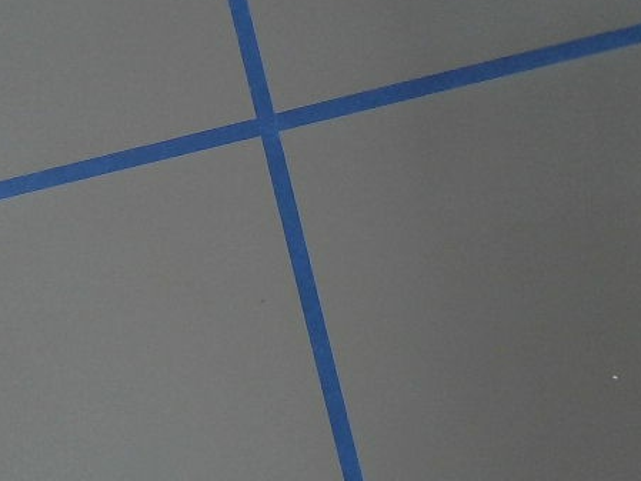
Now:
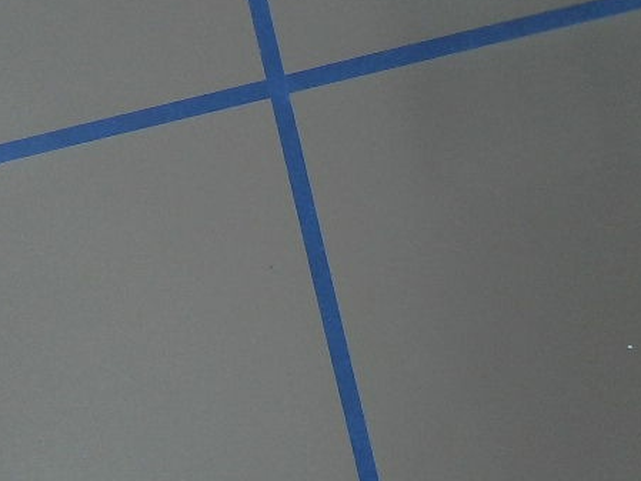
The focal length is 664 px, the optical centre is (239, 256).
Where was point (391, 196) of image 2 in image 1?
[379, 229]
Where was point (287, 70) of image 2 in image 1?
[277, 109]
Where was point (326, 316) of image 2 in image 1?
[316, 347]
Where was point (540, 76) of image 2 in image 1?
[521, 112]
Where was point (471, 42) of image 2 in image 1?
[454, 80]
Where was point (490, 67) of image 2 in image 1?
[473, 104]
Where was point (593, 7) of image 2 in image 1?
[571, 46]
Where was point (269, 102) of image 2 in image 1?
[259, 139]
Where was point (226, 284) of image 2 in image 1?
[219, 317]
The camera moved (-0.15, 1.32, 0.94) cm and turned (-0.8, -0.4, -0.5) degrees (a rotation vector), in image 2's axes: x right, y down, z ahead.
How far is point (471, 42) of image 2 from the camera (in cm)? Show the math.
Same point in image 1: (454, 80)
Lens distortion: small
Corrected for the turn = (454, 80) rotated by (0.8, 0.4, 0.5) degrees = (462, 72)
Shift in y = 72 - 42 = 30 px
Pixels from centre = 72 - 256 = -184 px
Depth = (focal length * move down - pixels from centre * move ahead) / shift = (664 * 1.32 - (-184) * 0.94) / 30 = (876.48 - (-172.96)) / 30 = 1049.44 / 30 = 35.0 cm
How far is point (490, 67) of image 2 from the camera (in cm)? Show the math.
Same point in image 1: (473, 104)
Lens distortion: small
Corrected for the turn = (473, 104) rotated by (0.8, 0.4, 0.5) degrees = (480, 96)
Shift in y = 96 - 67 = 29 px
Pixels from centre = 96 - 256 = -160 px
Depth = (focal length * move down - pixels from centre * move ahead) / shift = (664 * 1.32 - (-160) * 0.94) / 29 = (876.48 - (-150.4)) / 29 = 1026.88 / 29 = 35.4 cm
